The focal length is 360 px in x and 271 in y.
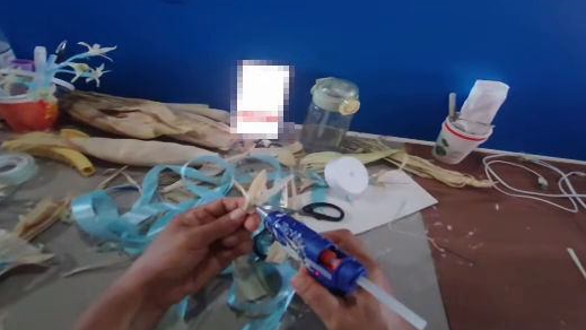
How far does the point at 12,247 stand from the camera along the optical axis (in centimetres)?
42.2

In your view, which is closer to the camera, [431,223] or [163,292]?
[163,292]

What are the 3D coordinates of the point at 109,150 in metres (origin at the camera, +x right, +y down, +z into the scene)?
(-0.231, -0.031, 0.499)

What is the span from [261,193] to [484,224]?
335 millimetres

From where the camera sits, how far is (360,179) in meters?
0.518

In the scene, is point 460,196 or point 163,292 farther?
point 460,196

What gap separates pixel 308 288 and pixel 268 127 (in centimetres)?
30.7

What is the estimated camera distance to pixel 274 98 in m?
0.524

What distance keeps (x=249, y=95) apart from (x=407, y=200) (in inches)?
11.92

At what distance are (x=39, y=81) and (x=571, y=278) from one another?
73.3cm

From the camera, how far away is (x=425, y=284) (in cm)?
44.2

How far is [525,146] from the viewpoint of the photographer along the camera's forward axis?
620mm

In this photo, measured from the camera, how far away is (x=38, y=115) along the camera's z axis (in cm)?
52.5

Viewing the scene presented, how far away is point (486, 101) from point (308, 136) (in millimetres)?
275

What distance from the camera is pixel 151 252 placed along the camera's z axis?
13.18 inches

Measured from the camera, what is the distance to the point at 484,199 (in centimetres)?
54.4

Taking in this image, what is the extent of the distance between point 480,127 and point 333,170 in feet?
0.789

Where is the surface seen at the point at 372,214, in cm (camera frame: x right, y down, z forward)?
(10.7, 8.3, 50.1)

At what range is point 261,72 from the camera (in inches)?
19.83

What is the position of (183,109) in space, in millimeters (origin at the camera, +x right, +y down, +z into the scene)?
(-166, -116, 566)
